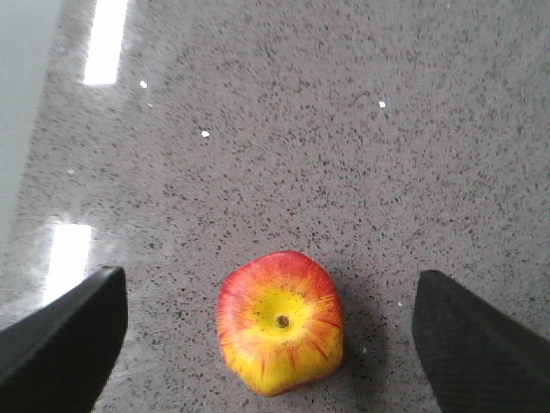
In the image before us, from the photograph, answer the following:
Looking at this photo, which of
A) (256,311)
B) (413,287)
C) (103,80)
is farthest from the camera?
(103,80)

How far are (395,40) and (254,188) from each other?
174 millimetres

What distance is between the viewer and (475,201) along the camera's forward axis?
0.295 metres

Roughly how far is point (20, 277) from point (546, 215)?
355 mm

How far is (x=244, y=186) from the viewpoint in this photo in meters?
0.303

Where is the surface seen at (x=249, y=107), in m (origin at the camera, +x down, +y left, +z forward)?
(-0.066, 0.018, 0.329)

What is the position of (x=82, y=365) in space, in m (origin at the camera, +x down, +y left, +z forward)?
(0.037, 0.041, 0.091)

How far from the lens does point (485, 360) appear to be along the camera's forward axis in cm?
8.1

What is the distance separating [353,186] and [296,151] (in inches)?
1.91

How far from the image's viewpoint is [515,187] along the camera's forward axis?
0.979ft

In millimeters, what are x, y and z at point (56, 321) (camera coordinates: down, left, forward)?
(25, 43, 84)

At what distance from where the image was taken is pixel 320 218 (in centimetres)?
29.2

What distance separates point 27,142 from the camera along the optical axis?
0.322 meters

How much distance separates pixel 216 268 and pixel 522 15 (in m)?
0.325

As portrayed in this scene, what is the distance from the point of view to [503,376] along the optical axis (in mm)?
74

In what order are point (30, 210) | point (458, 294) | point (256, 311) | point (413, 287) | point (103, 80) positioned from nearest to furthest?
point (458, 294), point (256, 311), point (413, 287), point (30, 210), point (103, 80)

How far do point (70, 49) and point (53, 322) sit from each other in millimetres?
331

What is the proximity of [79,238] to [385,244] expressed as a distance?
20.7cm

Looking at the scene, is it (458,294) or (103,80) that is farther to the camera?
(103,80)

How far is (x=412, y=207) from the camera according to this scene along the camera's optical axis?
0.294 m

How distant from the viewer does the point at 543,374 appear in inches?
2.65

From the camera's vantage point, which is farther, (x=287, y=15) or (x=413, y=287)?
(x=287, y=15)

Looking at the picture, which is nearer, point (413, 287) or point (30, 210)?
point (413, 287)
